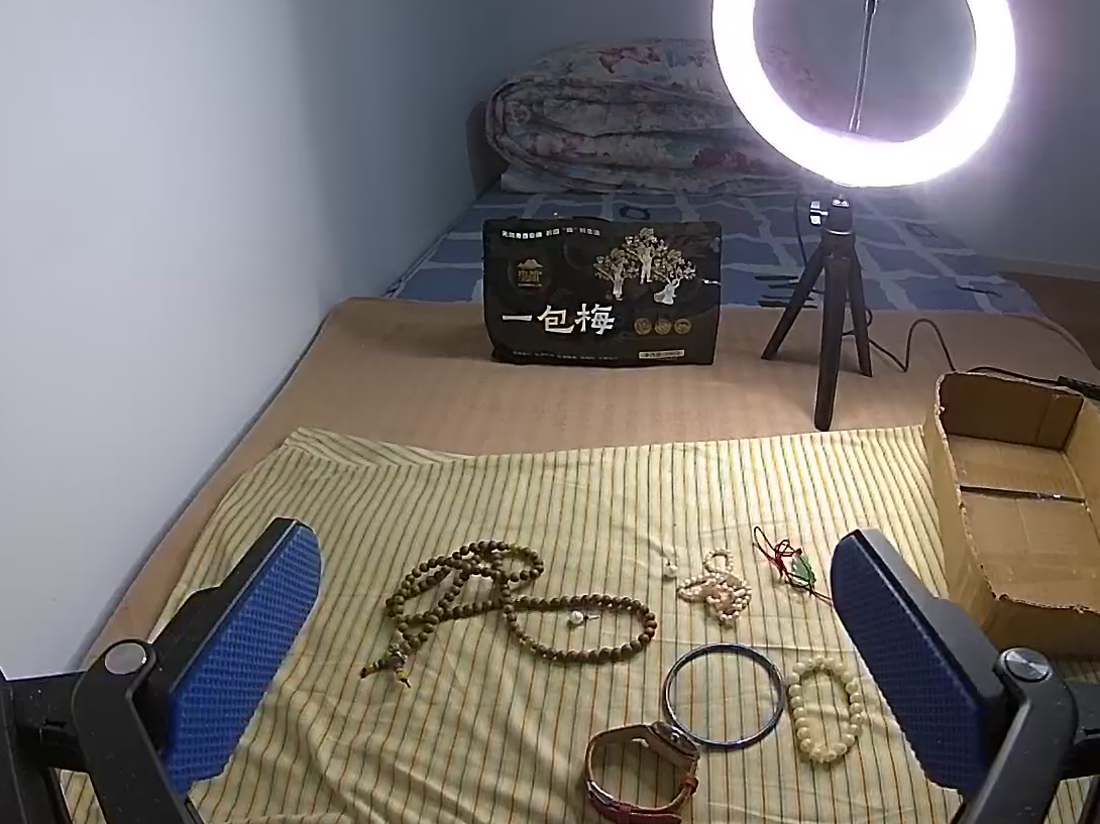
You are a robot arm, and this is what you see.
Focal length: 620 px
Vertical direction only, in the image: which way is the brown-strapped watch at <659, 737> from the black snack bag at <592, 291>, up or down?
Answer:
down
The striped cloth at <391, 819> is the goal: which vertical direction on screen gets the black snack bag at <592, 291> there?
Answer:
down
Determine if the striped cloth at <391, 819> sits right or left of the brown-strapped watch at <659, 737> in the picture.
Answer:
left
If a person carried the black snack bag at <592, 291> to the striped cloth at <391, 819>, would they be moving it farther from the camera or closer to the camera?
Answer:
closer
From the camera's view, does the striped cloth at <391, 819> sit to the right or to the left of the black snack bag at <592, 291>?
Answer:
left
With fingers that open to 6 cm, is the black snack bag at <592, 291> too wide for the gripper to close around it? (Y/N)
Answer:
Y.
